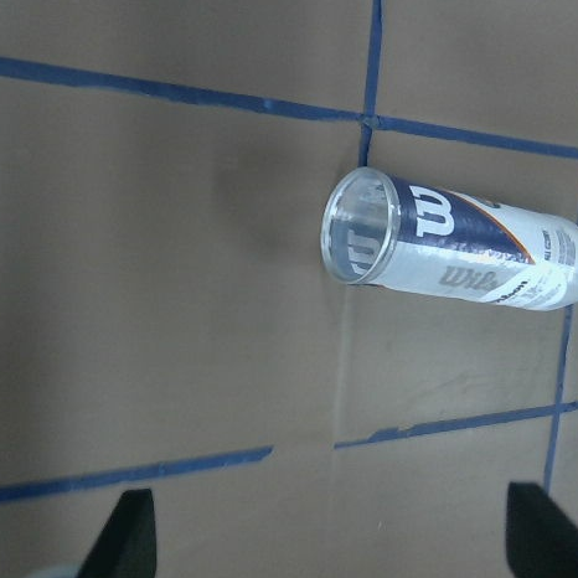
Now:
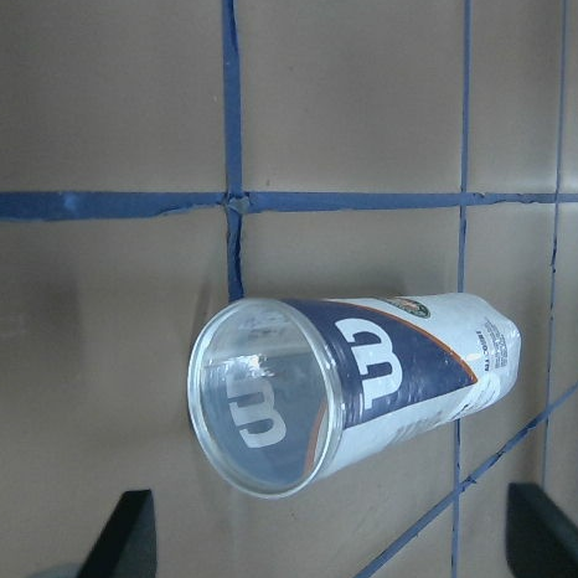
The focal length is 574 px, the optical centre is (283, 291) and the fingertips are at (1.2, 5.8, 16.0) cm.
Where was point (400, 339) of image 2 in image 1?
[459, 208]
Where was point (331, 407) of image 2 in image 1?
[390, 227]
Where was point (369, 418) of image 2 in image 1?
[419, 242]
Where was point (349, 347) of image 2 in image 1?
[413, 199]
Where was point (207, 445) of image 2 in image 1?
[326, 255]
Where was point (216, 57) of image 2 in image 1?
[366, 29]
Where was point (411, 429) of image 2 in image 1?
[462, 276]
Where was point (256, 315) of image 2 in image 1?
[367, 186]
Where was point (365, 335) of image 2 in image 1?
[430, 197]
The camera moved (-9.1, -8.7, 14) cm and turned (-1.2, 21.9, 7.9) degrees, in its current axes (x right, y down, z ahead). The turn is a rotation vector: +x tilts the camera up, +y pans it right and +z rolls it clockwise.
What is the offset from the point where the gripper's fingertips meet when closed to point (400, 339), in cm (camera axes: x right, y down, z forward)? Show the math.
Same point in image 1: (459, 208)
Lens distortion: small
Corrected for the turn = (459, 208) rotated by (1.2, -21.9, -7.9) degrees = (222, 191)
Shift in x = 222 - 400 = -178 px
Pixels from centre = 222 - 283 = -61 px
Depth = (focal length * move right - pixels from centre * move ahead) / shift = (574 * (-9.1) - (-61) * 14) / (-178) = (-5223.4 - (-854)) / (-178) = -4369.4 / (-178) = 24.5 cm
Right of the camera = (x - centre x) * depth / focal length = (400 - 283) * 24.5 / 574 = 5.0 cm
Down from the camera = (y - centre y) * depth / focal length = (339 - 291) * 24.5 / 574 = 2.0 cm
Offset = (right, down, depth) - fingertips = (5.0, 2.0, 24.5) - (1.2, 5.8, 16.0) = (3.8, -3.8, 8.5) cm
If I closed now, would that point be between the fingertips? no
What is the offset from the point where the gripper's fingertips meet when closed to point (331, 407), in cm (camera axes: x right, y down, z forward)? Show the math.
Same point in image 1: (390, 227)
Lens distortion: small
Corrected for the turn = (390, 227) rotated by (1.2, -21.9, -7.9) degrees = (158, 215)
Shift in y = 215 - 407 = -192 px
Pixels from centre = 215 - 291 = -76 px
Depth = (focal length * move down - pixels from centre * move ahead) / shift = (574 * (-8.7) - (-76) * 14) / (-192) = (-4993.8 - (-1064)) / (-192) = -3929.8 / (-192) = 20.5 cm
Right of the camera = (x - centre x) * depth / focal length = (331 - 283) * 20.5 / 574 = 1.7 cm
Down from the camera = (y - centre y) * depth / focal length = (407 - 291) * 20.5 / 574 = 4.1 cm
Offset = (right, down, depth) - fingertips = (1.7, 4.1, 20.5) - (1.2, 5.8, 16.0) = (0.5, -1.7, 4.5) cm
If I closed now, would that point be between the fingertips? no
